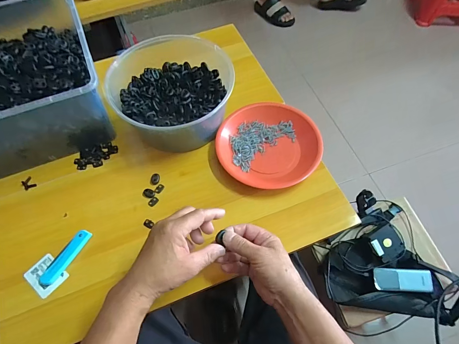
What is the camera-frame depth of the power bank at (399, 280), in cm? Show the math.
Edge pixels: (373, 279), (432, 281)
Real span parallel to the image plane ≈ 14.0 cm
Span in pixels = √((432 - 373)² + (281 - 279)²) = 59 px
Focal length ≈ 280 px
Depth = focal length · real span / span in pixels = 280 · 14.0 / 59 = 66.4 cm
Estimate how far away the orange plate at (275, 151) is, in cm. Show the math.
Edge pixels: (215, 145), (323, 145)
Real span parallel to the image plane ≈ 20.6 cm
Span in pixels = 323 - 215 = 108 px
Depth = focal length · real span / span in pixels = 280 · 20.6 / 108 = 53.4 cm
